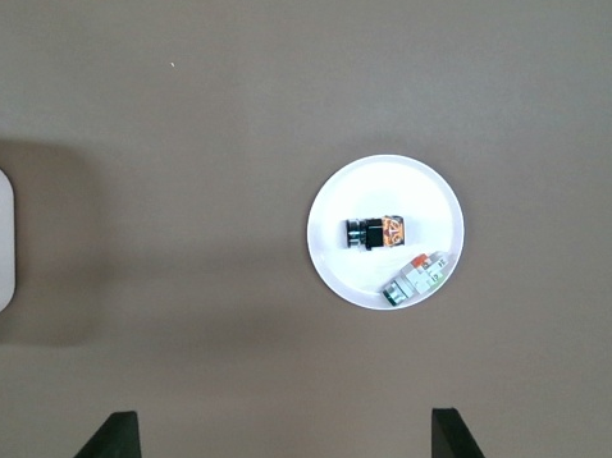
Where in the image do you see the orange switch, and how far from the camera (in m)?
(374, 232), 0.572 m

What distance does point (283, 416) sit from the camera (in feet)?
2.075

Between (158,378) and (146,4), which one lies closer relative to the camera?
(146,4)

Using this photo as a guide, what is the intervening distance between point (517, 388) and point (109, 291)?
52.9cm

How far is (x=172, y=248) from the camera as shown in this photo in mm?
615

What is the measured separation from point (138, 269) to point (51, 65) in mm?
263

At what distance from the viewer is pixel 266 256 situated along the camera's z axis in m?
0.610

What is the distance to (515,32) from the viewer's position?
56.4 centimetres

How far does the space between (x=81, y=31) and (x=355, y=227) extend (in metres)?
0.397

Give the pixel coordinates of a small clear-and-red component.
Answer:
(416, 279)

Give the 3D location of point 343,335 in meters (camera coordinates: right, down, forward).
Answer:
(0.047, 0.134, 0.616)

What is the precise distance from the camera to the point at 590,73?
1.853 ft

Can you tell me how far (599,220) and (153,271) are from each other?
0.548m

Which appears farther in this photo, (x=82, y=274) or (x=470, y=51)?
(x=82, y=274)

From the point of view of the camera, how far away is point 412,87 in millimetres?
578

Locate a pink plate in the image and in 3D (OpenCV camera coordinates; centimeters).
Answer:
[341, 261], at (4.3, 4.0, 60.3)

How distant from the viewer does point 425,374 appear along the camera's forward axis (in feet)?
2.022

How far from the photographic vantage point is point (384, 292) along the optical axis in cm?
58.6

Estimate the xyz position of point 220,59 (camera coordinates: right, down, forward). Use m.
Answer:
(-0.099, -0.199, 0.585)
